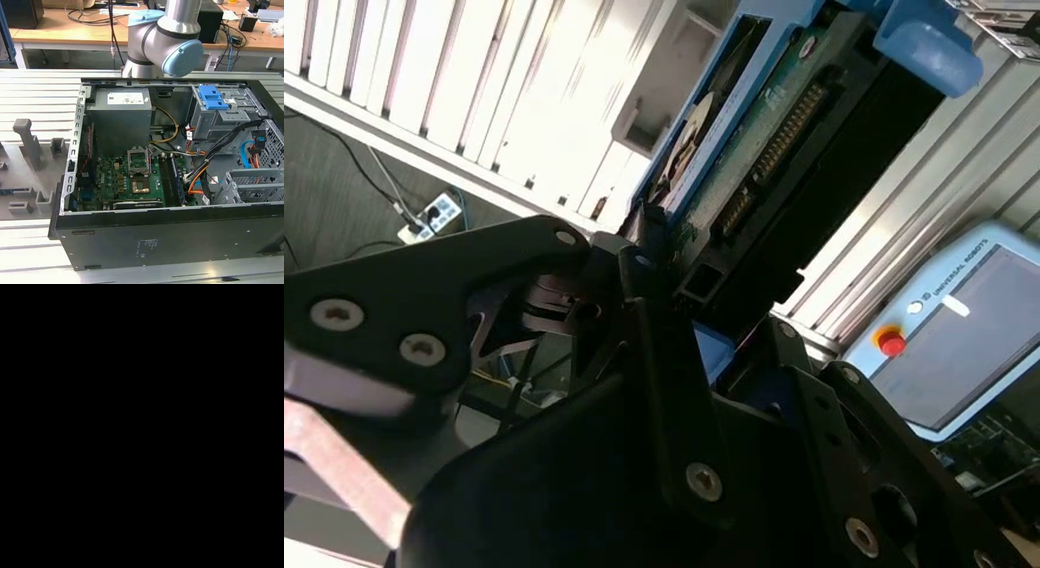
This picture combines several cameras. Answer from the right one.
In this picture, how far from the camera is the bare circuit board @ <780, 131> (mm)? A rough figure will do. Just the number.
101

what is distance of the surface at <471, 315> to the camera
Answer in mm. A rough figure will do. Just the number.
87

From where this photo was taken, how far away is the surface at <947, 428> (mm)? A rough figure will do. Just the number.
669

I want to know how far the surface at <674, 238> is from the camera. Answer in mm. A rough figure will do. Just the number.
137

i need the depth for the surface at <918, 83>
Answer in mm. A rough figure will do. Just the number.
90

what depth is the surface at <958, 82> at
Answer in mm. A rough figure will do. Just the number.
86

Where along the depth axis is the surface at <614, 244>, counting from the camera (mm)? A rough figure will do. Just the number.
125

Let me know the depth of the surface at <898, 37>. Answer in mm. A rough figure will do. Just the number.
84

